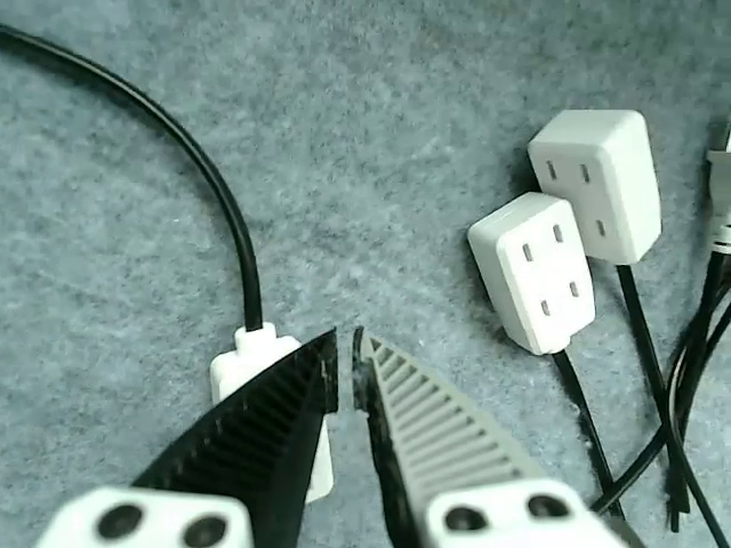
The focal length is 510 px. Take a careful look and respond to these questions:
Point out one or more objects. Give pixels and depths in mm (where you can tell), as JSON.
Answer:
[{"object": "outlet sockets", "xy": [548, 268], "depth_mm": 166}, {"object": "white plug", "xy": [260, 363]}]

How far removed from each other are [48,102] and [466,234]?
0.129m

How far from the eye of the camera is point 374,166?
0.163 m

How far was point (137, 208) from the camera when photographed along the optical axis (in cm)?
14.6

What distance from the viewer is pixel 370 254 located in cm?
16.9

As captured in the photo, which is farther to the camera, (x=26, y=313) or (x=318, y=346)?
(x=26, y=313)

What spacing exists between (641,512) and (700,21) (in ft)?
0.672

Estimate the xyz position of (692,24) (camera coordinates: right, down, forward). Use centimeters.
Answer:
(11.9, -9.1, 18.8)

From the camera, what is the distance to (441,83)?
0.164m

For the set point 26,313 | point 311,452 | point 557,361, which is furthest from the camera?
point 557,361

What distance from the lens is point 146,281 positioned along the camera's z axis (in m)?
0.150

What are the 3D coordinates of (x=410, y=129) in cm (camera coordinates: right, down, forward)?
(1.4, -4.6, 16.4)

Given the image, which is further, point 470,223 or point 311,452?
point 470,223

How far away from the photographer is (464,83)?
6.55 inches

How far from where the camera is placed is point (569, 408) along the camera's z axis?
20.7cm

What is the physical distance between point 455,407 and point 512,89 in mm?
118

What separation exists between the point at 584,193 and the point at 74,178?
147 millimetres

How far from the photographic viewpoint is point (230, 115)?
14.8cm
